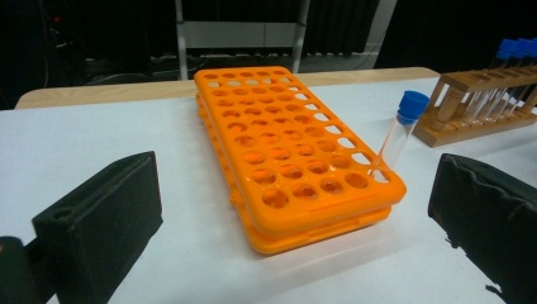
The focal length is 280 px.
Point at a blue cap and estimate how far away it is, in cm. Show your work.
Location: (414, 101)
Opposite edges: (407, 118), (418, 92)
Size in the image = sqrt((418 - 407)^2 + (118 - 92)^2) = 28 px
Physical size: about 1.8 cm
Distance = focal length * physical size / size in the image = 280 * 1.8 / 28 = 18.0 cm
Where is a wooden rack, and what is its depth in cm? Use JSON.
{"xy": [442, 129], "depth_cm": 35.6}
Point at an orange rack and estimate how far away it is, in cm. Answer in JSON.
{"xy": [307, 195], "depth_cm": 20.0}
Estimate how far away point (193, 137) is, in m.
0.310
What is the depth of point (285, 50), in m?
2.307
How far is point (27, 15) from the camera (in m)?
1.029
